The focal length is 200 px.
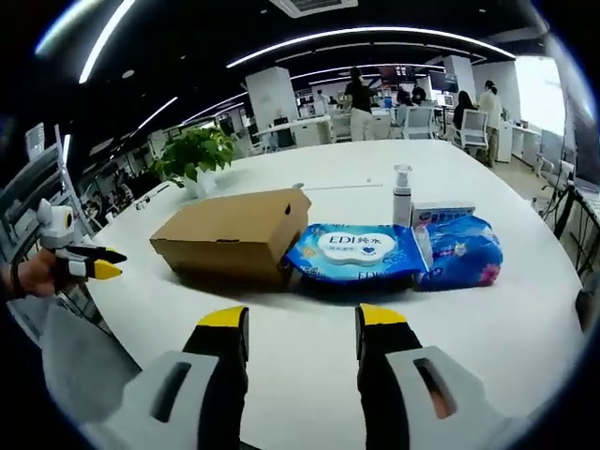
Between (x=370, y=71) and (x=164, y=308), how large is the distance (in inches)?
252.17

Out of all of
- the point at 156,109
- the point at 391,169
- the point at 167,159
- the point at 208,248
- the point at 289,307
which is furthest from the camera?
the point at 156,109

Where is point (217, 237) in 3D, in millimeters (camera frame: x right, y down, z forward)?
(-118, 22, 261)

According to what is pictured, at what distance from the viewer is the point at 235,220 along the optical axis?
0.955ft

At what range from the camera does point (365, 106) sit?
7.296 feet

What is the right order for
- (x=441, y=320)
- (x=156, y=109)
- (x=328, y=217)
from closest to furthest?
(x=441, y=320)
(x=328, y=217)
(x=156, y=109)

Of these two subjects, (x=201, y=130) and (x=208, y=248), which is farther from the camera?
(x=201, y=130)

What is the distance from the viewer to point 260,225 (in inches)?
10.38

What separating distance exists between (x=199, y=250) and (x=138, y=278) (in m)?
0.29

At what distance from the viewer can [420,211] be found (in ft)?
0.87

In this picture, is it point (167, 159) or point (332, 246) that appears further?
point (167, 159)

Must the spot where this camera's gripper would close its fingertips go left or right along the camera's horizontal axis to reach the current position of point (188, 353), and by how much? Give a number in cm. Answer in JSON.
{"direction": "left", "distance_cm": 5.5}

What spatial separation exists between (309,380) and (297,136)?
3.30m

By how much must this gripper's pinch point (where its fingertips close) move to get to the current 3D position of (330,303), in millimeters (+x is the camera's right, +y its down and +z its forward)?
(27, 51, 113)

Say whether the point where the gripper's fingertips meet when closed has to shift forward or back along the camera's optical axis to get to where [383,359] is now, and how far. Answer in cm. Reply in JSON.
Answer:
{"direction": "back", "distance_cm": 7.3}

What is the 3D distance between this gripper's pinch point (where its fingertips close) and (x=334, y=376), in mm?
112

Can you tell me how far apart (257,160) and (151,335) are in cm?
100.2

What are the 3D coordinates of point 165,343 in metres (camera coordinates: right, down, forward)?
(-0.211, 0.190, 0.209)

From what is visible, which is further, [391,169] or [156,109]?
[156,109]

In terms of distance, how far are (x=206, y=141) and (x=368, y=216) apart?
0.66 m

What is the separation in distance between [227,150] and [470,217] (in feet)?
2.65

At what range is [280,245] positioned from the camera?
0.26 m

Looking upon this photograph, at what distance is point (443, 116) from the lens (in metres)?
2.25

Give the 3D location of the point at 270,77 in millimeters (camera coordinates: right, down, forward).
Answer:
(-836, -3985, 4348)

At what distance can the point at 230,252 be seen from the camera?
0.26 metres

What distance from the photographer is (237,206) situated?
33.1cm

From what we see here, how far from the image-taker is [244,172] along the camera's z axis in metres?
0.89
